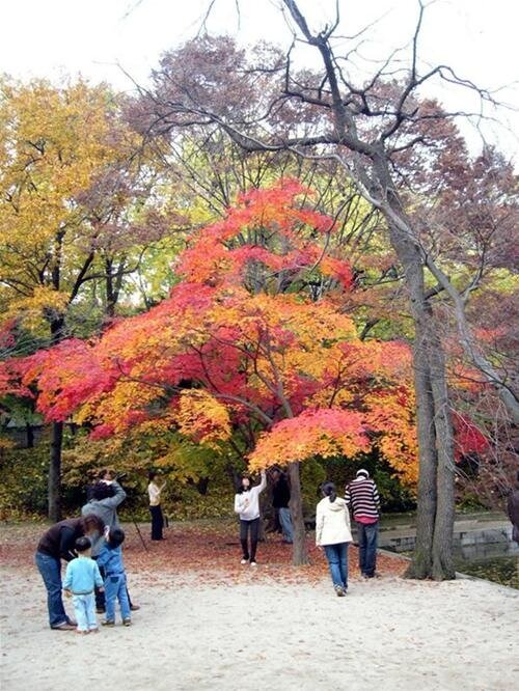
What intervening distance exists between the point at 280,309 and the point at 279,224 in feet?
8.06

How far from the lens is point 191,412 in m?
11.4

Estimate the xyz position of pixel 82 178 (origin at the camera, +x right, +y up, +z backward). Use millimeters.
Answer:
(-4189, 3944, -16344)

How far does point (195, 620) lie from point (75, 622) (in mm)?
1333

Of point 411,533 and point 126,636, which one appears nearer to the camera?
point 126,636

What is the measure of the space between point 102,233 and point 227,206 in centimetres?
320

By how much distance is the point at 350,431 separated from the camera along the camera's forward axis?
9805 millimetres

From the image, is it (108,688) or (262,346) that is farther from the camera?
(262,346)

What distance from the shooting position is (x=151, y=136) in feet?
44.6

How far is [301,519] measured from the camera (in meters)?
11.9

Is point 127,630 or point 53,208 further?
point 53,208

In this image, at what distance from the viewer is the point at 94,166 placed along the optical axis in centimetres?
1697

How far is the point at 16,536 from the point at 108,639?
1103 cm

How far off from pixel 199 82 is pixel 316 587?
10.4 m

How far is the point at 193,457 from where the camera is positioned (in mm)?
15555

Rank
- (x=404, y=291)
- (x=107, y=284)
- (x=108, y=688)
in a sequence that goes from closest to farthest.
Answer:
(x=108, y=688) → (x=404, y=291) → (x=107, y=284)

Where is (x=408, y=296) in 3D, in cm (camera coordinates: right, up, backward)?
(261, 86, -1208)

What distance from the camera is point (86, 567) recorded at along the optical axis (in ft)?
23.1

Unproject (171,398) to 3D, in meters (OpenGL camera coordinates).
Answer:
(-1.74, -1.06, -13.70)

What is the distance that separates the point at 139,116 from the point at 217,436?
290 inches

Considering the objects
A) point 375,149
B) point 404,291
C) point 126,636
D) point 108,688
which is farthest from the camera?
point 404,291

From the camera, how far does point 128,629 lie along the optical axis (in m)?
7.38

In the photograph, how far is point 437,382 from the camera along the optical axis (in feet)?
35.0
